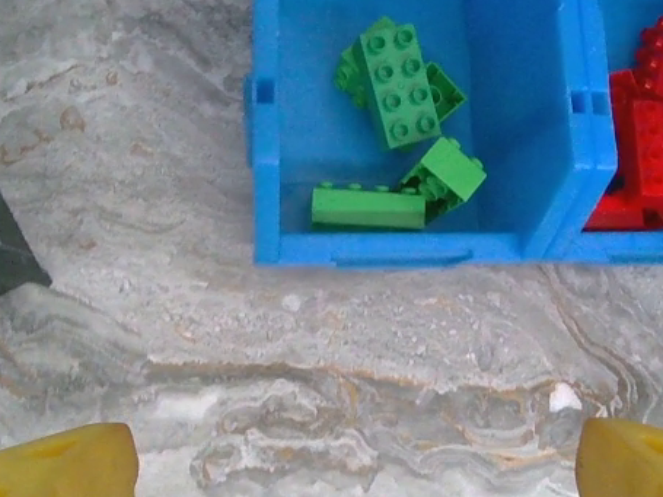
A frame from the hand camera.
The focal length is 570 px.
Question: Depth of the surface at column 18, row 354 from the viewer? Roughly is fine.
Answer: 0.32 m.

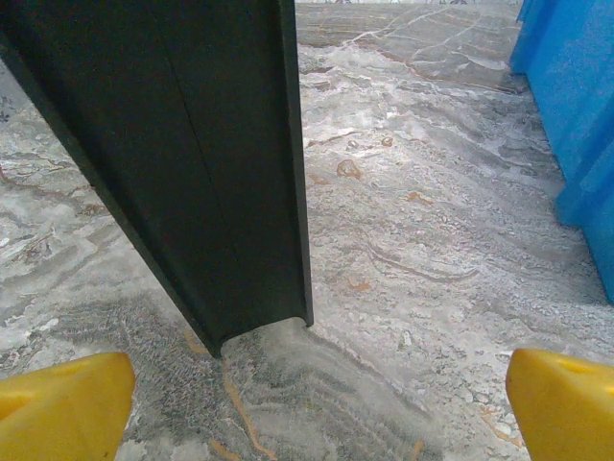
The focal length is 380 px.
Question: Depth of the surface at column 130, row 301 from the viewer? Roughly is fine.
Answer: 0.17 m.

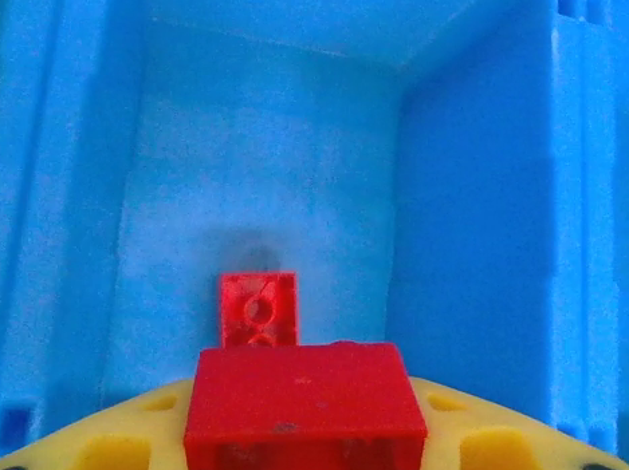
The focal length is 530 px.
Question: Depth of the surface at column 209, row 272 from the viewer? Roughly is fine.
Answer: 0.23 m.

